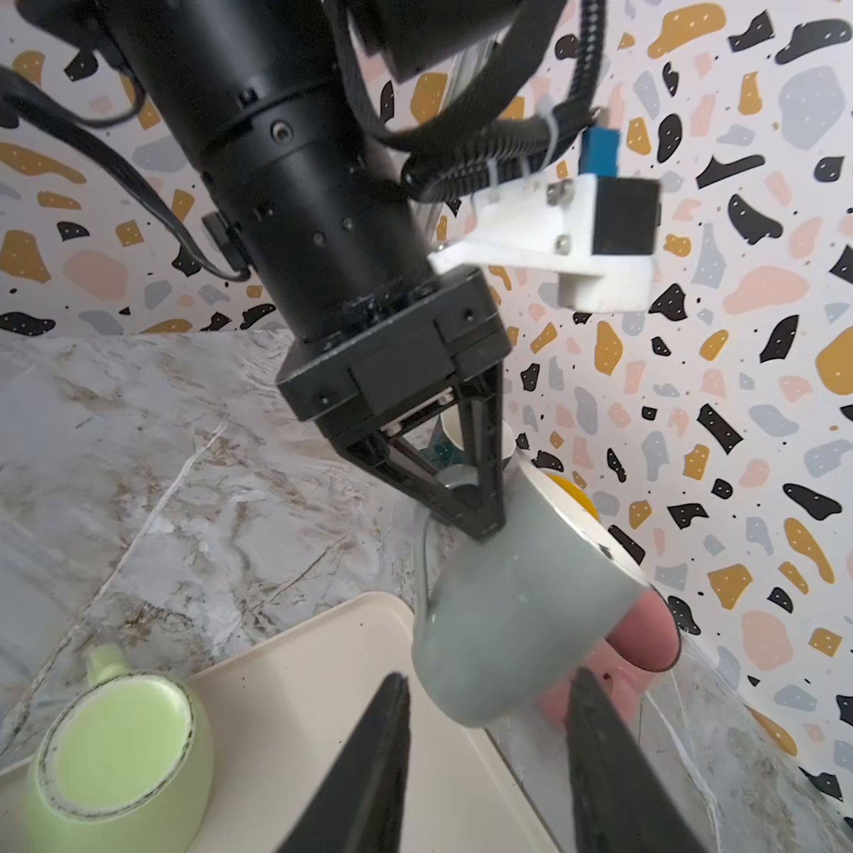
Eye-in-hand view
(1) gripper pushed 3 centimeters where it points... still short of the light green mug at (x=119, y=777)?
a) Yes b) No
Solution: a
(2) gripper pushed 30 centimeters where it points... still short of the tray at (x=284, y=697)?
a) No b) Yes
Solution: a
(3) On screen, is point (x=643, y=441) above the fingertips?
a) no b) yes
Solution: b
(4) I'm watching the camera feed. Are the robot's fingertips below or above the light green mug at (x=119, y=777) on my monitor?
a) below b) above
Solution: b
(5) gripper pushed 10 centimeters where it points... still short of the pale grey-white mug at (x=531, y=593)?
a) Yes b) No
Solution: b
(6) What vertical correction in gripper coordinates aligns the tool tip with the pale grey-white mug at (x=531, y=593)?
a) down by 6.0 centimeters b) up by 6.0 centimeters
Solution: a
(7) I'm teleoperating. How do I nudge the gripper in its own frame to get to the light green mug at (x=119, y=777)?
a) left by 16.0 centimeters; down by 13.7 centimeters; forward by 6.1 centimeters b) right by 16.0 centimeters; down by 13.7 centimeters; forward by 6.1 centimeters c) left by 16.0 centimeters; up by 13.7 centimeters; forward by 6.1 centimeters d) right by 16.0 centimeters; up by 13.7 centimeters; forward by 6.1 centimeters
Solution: a
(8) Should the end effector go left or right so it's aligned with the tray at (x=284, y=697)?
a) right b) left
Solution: b
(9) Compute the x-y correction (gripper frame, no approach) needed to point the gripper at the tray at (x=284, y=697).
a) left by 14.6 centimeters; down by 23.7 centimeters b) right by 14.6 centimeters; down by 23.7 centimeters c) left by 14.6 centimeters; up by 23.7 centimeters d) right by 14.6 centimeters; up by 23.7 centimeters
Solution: a
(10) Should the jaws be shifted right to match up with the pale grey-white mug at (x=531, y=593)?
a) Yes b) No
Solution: a
